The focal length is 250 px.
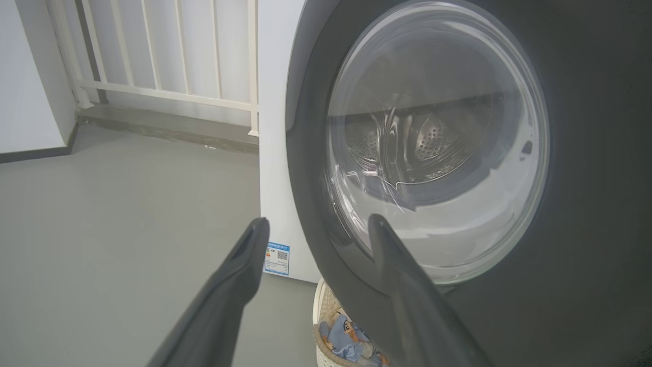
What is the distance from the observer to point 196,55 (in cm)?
120.1

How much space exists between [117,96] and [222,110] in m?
0.650

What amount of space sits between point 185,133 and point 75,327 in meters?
1.032

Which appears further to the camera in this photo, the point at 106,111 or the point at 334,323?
the point at 106,111

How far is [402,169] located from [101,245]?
0.844 meters

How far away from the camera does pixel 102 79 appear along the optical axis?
51.89 inches

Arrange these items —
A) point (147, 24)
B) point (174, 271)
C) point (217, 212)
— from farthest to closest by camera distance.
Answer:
1. point (147, 24)
2. point (217, 212)
3. point (174, 271)

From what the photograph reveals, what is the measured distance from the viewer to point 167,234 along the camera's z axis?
0.772 metres

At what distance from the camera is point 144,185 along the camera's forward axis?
1.001m

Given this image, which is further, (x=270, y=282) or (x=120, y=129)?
(x=120, y=129)

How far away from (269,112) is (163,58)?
1.137 meters

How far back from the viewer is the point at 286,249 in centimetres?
61.1

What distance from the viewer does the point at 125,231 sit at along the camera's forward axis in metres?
0.764

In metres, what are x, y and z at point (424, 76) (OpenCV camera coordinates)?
(0.167, -0.168, 0.427)

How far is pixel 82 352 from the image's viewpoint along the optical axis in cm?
45.6

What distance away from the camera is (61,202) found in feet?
2.767

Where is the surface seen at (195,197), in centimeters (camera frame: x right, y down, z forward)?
(-49.5, 8.1, 96.8)
